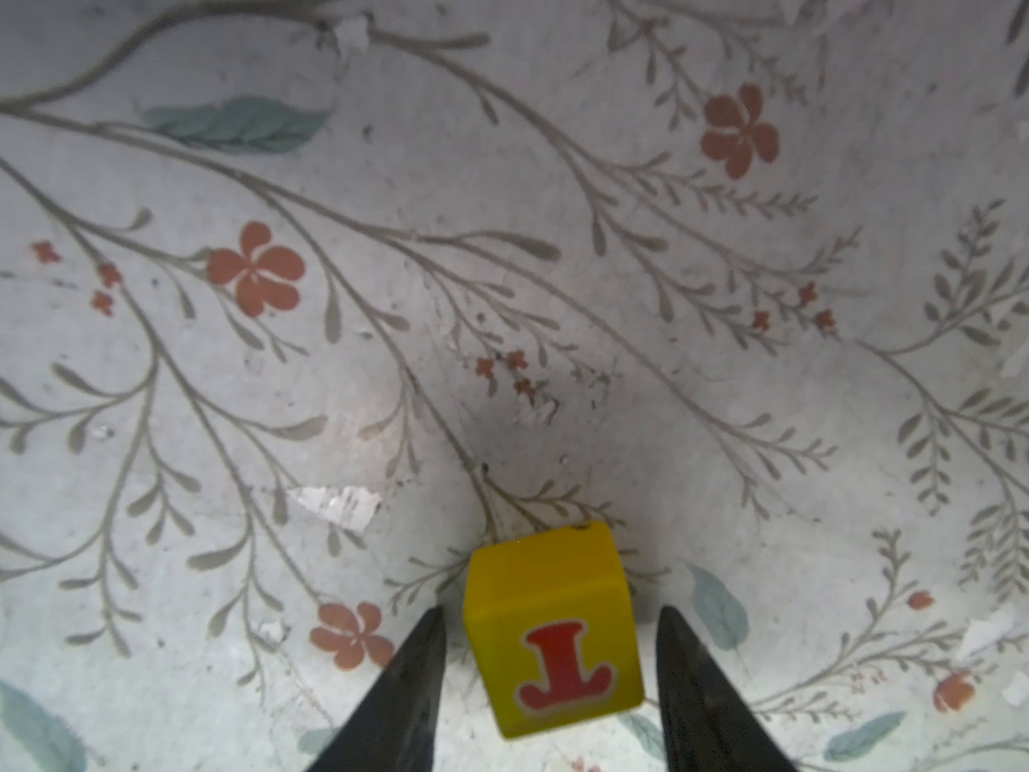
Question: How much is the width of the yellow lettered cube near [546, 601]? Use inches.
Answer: about 1.1 in

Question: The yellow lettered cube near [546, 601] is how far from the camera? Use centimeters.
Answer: about 7.6 cm

